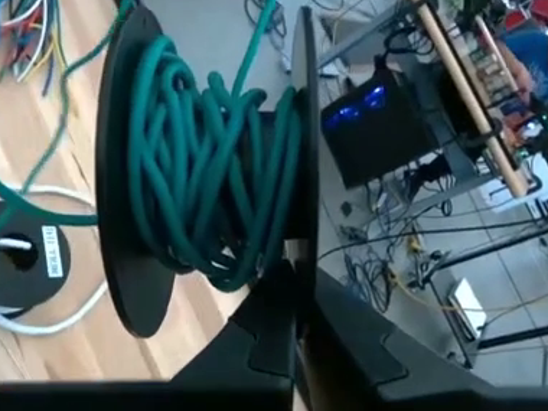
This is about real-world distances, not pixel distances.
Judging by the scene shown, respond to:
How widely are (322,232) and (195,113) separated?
204.9 cm

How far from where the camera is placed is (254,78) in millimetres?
2223

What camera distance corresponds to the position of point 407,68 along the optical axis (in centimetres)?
244.3

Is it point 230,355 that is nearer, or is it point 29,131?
point 230,355

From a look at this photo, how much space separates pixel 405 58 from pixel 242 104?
2.556 meters

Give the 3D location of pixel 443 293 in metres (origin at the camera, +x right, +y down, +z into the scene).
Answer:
(0.959, 0.500, 2.691)

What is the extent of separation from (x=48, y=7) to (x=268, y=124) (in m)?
0.374

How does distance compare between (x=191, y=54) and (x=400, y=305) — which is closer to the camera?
(x=191, y=54)

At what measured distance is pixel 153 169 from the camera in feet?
0.330

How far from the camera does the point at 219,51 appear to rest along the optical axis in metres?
2.080

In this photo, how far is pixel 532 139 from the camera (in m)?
2.305

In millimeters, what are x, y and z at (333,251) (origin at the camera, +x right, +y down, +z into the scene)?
(270, 210, 2146)

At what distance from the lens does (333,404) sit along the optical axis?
2.95 inches

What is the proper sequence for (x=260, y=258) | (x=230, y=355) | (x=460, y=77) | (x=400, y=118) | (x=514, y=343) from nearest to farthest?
(x=230, y=355) → (x=260, y=258) → (x=460, y=77) → (x=400, y=118) → (x=514, y=343)

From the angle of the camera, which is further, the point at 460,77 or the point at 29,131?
the point at 460,77

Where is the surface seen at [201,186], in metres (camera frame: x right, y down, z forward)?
(-0.017, -0.004, 0.105)

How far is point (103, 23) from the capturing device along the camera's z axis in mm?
455

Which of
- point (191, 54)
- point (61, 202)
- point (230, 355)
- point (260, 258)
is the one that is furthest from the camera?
point (191, 54)

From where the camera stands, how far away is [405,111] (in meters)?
2.332

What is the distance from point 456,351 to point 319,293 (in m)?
2.894

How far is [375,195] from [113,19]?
91.65 inches

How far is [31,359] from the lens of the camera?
0.284 m

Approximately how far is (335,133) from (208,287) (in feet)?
7.229
